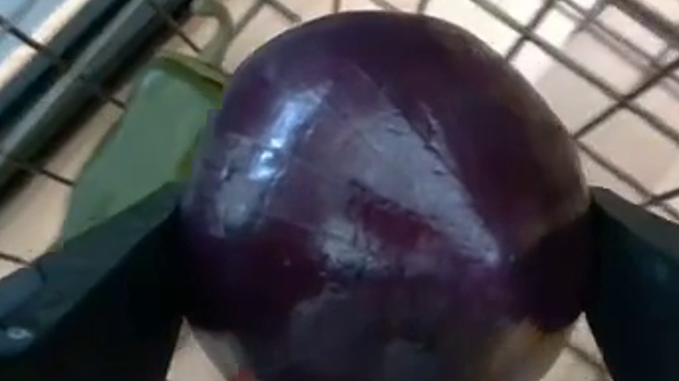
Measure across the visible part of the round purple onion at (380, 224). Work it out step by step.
Physical size ≈ 5.8 cm
Endpoints: (193, 166), (585, 289)
Size in the image = √((585 − 193)² + (289 − 166)²) = 411 px
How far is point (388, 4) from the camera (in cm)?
21.3
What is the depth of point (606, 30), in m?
0.207
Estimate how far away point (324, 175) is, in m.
0.083
